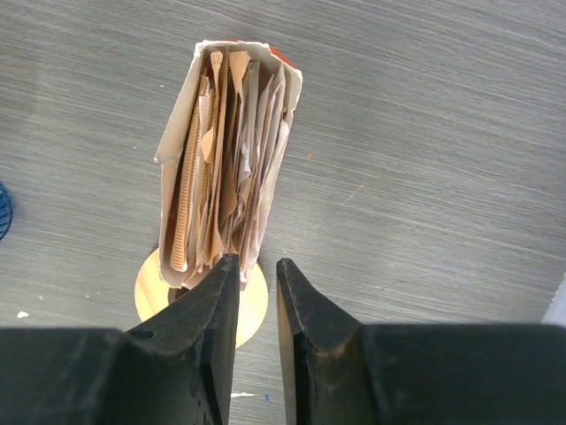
> How far into the scene is pixel column 297, row 243, counting from the camera? No need to be exact.
37 centimeters
> Now find how far pixel column 168, row 313 is from pixel column 388, row 82. No need to be exact.
31 centimeters
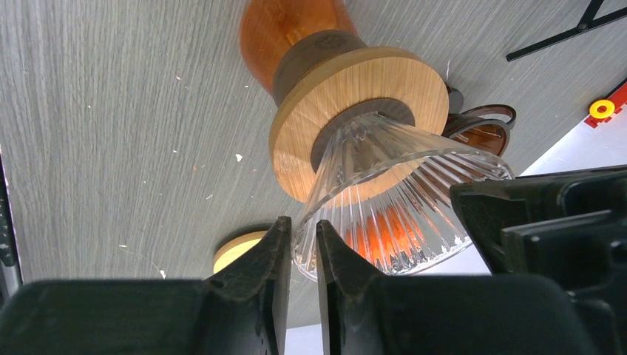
> How far into the scene is pixel column 180, row 163, counting from the camera? No need to be exact.
32 centimeters
> Now find how far pixel column 241, row 271 is from pixel column 471, row 24. No need to be exact.
34 centimeters
